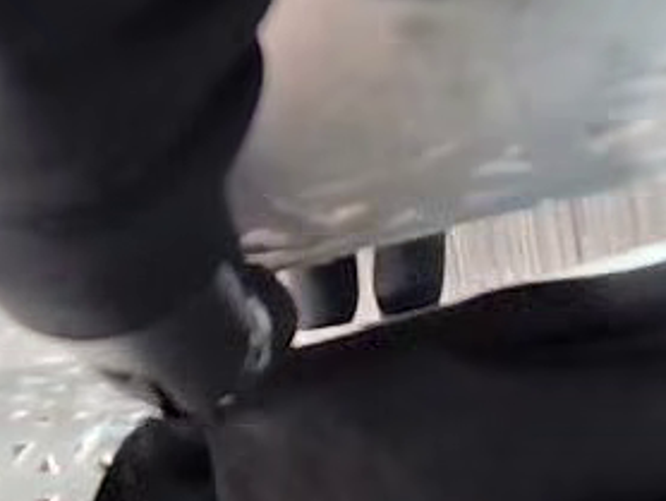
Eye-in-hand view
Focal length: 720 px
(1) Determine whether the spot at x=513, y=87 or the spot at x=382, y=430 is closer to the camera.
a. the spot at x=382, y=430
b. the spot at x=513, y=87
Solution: b.
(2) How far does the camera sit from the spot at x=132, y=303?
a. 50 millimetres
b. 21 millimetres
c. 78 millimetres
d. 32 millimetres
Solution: c.
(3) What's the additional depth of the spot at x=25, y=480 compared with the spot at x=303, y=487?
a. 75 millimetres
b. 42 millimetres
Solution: a.
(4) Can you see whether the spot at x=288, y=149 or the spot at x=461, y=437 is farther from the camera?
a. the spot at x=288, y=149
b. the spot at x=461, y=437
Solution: b.
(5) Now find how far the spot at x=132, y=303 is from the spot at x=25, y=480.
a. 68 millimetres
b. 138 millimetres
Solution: b.
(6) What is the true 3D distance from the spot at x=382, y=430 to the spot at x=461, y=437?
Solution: 12 millimetres
